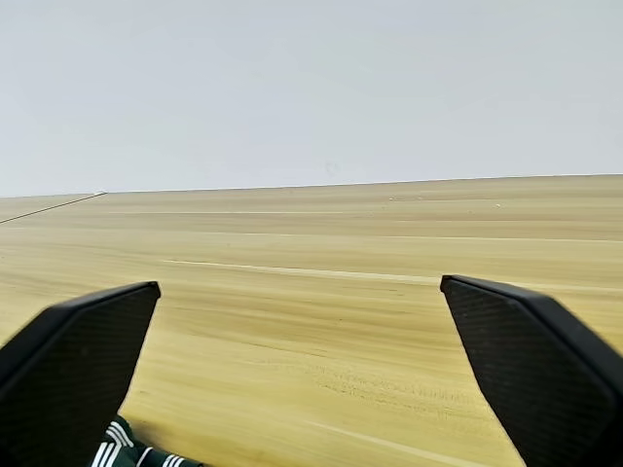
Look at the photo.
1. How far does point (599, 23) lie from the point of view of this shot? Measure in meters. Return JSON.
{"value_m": 0.409}
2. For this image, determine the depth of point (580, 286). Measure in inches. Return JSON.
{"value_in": 9.9}
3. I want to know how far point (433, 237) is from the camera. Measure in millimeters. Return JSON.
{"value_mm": 367}
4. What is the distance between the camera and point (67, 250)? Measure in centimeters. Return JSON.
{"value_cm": 47.7}
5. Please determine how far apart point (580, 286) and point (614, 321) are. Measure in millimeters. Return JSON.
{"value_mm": 45}
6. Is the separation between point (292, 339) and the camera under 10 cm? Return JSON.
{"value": false}
